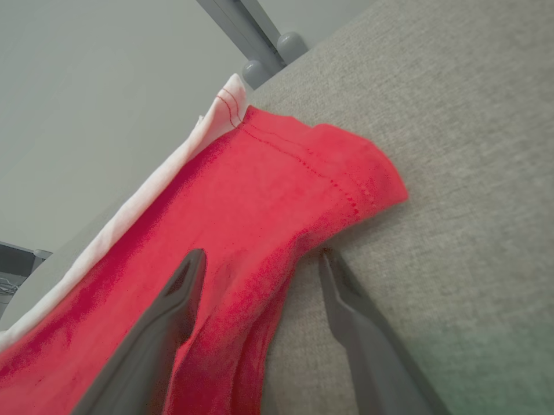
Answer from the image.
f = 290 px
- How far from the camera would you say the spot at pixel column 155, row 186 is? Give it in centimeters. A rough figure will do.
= 19
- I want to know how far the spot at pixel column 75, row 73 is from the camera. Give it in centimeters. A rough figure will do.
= 47
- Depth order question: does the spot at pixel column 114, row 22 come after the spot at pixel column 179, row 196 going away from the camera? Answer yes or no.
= Yes
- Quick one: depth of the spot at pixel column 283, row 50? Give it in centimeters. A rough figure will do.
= 47
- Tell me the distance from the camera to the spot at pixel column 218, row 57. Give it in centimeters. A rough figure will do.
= 48
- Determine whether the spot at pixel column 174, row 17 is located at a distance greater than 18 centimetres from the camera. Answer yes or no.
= Yes
